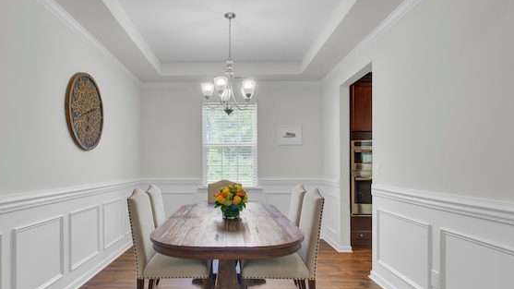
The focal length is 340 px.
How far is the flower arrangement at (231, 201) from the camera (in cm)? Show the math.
Edge pixels: (232, 184), (232, 219)
Actual size ≈ 28.1 cm
Apparent size = 219 - 184 = 35 px
Depth = focal length * actual size / apparent size = 340 * 28.1 / 35 = 273.0 cm
